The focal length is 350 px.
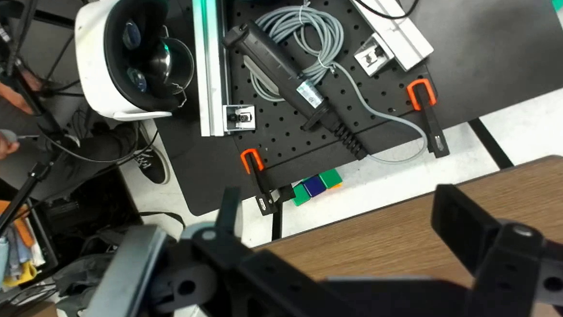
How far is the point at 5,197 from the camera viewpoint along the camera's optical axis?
3.774ft

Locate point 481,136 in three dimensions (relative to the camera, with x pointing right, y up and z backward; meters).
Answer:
(0.566, 0.062, -1.009)

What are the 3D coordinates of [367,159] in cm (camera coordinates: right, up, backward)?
(30.0, -0.5, -124.1)

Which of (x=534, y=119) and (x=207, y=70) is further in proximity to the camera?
(x=534, y=119)

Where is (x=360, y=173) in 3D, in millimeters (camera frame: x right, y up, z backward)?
(278, -55, -1254)

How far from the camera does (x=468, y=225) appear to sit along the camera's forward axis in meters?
0.130

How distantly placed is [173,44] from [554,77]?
549mm

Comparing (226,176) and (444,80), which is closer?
(444,80)

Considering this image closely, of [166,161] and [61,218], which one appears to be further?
[166,161]

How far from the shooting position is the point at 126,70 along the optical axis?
0.489 metres

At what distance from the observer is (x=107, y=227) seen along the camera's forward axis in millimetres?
1341

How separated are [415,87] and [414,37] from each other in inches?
2.53

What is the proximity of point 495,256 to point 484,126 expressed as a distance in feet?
3.532

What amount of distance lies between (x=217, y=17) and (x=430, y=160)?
0.897m

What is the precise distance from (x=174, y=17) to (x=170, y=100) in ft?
0.581

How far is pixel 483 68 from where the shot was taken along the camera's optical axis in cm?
46.8

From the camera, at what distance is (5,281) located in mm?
1103

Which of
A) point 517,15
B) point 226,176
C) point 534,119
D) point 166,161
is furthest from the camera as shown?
point 166,161

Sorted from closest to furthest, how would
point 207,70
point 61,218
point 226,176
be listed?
point 207,70
point 226,176
point 61,218

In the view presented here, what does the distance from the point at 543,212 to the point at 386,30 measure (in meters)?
0.330

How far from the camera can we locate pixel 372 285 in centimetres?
9.1

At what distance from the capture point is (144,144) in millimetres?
1495

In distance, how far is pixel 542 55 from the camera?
17.58 inches
